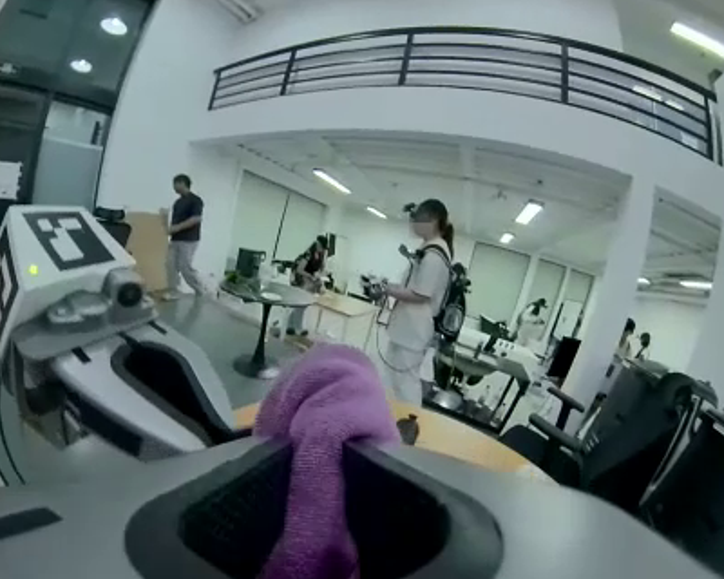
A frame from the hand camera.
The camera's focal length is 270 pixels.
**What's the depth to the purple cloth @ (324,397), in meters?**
0.10 metres from the camera.

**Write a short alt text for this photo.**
A gripper holds a soft purple cloth in a busy white-walled workspace with a balcony.

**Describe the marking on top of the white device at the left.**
It is a black-and-white square marker with a blocky pattern.

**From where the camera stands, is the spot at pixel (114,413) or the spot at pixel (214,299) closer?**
The spot at pixel (114,413), it seems.

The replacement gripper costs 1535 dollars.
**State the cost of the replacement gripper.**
The replacement gripper costs 1535 dollars.

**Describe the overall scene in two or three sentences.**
A bright indoor workspace with white walls has a railed balcony above and several people standing or working among tables and chairs. In the foreground, dark gripper jaws hold a purple cloth over a wooden-topped table. A person wearing a backpack and head-mounted gear stands near the middle of the room.

